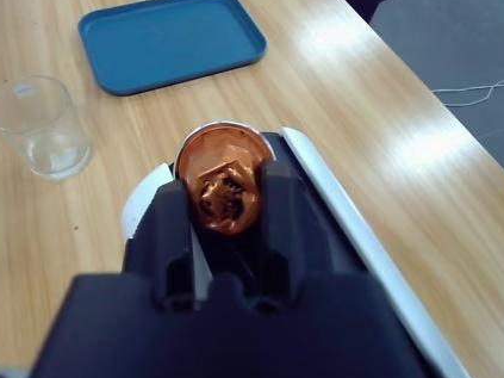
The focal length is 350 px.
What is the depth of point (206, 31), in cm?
50.8
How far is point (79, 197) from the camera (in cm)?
37.1
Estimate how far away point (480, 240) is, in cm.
36.3
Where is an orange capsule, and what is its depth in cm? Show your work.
Location: (222, 186)
Endpoints: (209, 229), (232, 123)
Size in the image = √((232 − 209)² + (229 − 123)²) = 108 px
Real size ≈ 3.7 cm
Depth = focal length × real size / size in the image = 350 × 3.7 / 108 = 12.0 cm
